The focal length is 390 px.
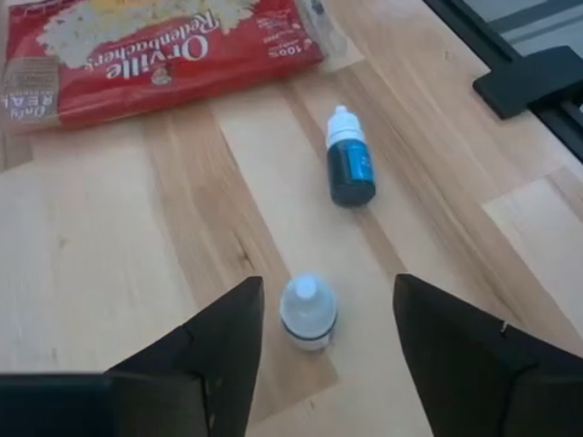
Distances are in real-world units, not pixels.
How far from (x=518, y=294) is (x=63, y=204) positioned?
198 mm

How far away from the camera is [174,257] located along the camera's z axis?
166 mm

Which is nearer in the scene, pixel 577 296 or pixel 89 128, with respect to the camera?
pixel 577 296

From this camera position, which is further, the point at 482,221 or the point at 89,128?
the point at 89,128

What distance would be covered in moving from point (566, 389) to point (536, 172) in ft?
0.506

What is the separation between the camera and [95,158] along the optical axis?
0.193 meters

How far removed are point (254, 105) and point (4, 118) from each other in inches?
4.73

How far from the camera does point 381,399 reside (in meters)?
0.136

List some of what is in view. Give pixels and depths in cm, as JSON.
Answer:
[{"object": "white cap", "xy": [307, 311], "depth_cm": 12.8}]

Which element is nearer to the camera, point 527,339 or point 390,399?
point 527,339

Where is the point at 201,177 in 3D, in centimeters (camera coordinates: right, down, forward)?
(-4.2, -1.9, 18.4)

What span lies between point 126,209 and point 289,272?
0.263 feet

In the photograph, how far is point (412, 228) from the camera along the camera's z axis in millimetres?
166

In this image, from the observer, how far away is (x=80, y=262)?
6.59 inches

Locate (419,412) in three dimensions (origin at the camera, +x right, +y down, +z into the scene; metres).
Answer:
(0.044, 0.067, 0.133)

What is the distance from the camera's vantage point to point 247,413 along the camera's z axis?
87 millimetres

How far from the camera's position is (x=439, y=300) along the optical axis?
87 mm

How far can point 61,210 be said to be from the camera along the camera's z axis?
0.180 meters
